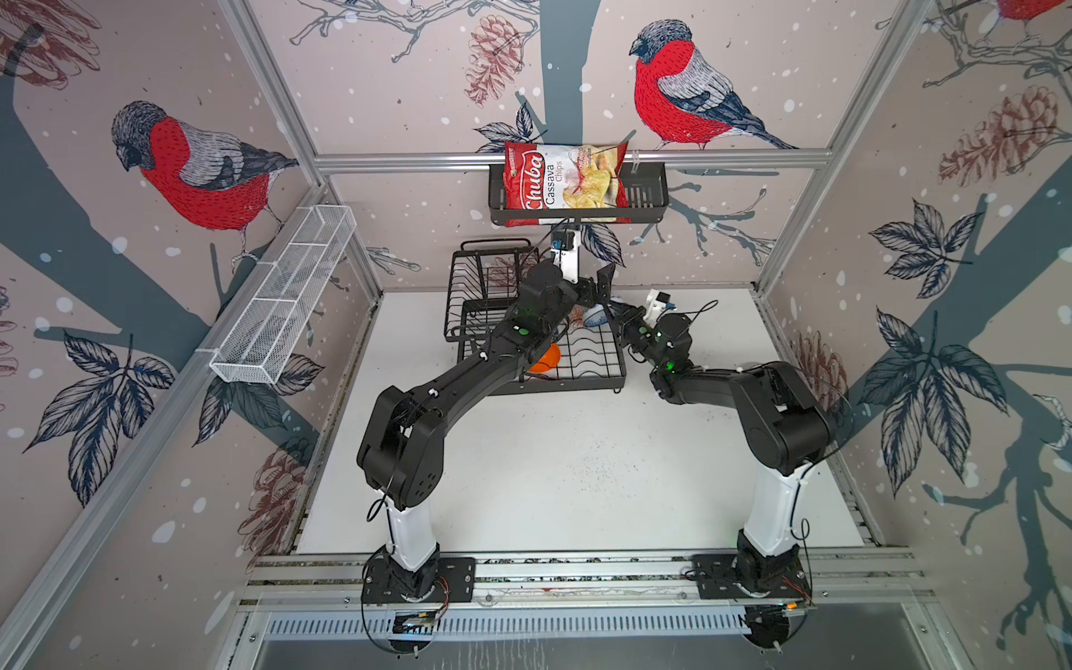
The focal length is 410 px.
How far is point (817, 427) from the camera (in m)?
0.534
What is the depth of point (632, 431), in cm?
93.6
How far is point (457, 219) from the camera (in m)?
1.121
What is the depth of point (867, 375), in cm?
87.1
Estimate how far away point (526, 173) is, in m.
0.904
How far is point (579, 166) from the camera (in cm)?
88.5
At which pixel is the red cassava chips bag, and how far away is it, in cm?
(537, 176), 90.5 cm
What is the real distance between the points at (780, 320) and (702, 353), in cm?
31.4
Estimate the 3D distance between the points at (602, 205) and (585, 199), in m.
0.041
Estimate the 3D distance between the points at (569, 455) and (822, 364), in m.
0.679
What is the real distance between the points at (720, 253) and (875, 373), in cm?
50.9
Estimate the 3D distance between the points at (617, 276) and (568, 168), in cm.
46.0
